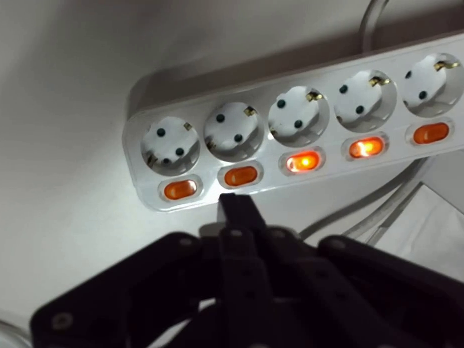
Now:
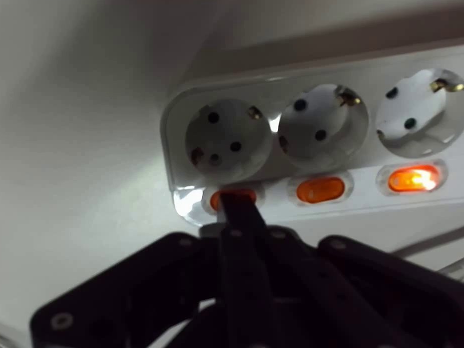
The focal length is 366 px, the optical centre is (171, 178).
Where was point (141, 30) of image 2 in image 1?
[103, 74]
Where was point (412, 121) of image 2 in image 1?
[300, 122]
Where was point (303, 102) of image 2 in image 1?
[222, 116]
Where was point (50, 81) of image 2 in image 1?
[40, 116]
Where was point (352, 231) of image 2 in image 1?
[280, 209]
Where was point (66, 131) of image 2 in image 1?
[54, 152]
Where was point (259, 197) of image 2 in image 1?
[198, 185]
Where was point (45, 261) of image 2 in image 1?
[45, 257]
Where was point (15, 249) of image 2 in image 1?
[20, 249]
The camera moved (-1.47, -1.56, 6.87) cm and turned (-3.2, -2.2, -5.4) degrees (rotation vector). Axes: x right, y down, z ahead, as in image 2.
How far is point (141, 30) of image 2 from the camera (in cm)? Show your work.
Same point in image 1: (103, 74)
Lens distortion: small
Corrected for the turn = (103, 74) rotated by (3.2, 2.2, 5.4) degrees = (127, 47)
Parallax in y = 47 - 30 = 17 px
Pixels from centre = 47 - 178 = -131 px
Depth = (focal length * move down - pixels from centre * move ahead) / parallax = (366 * (-1.56) - (-131) * 6.87) / 17 = (-570.96 - (-899.97)) / 17 = 329.01 / 17 = 19.4 cm
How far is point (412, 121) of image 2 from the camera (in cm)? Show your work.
Same point in image 1: (300, 122)
Lens distortion: small
Corrected for the turn = (300, 122) rotated by (3.2, 2.2, 5.4) degrees = (323, 113)
Parallax in x = 323 - 412 = -89 px
Pixels from centre = 323 - 171 = 152 px
Depth = (focal length * move right - pixels from centre * move ahead) / parallax = (366 * (-1.47) - 152 * 6.87) / (-89) = (-538.02 - 1044.24) / (-89) = -1582.26 / (-89) = 17.8 cm
